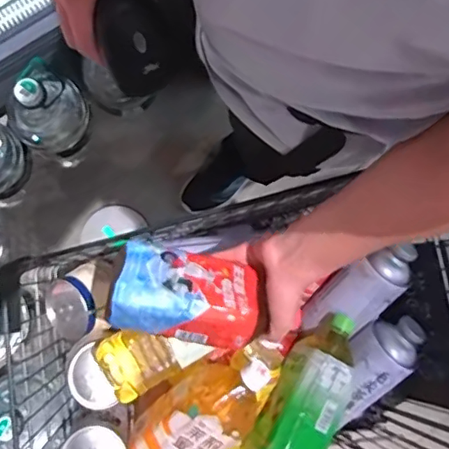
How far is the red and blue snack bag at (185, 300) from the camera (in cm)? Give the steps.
Edge pixels: (110, 284), (263, 313)
Physical span ~ 17.5 cm
Span in pixels = sqrt((263 - 110)**2 + (313 - 284)**2) = 156 px
Focal length ~ 540 px
Distance from the camera = focal length * physical span / span in pixels = 540 * 17.5 / 156 = 60.6 cm
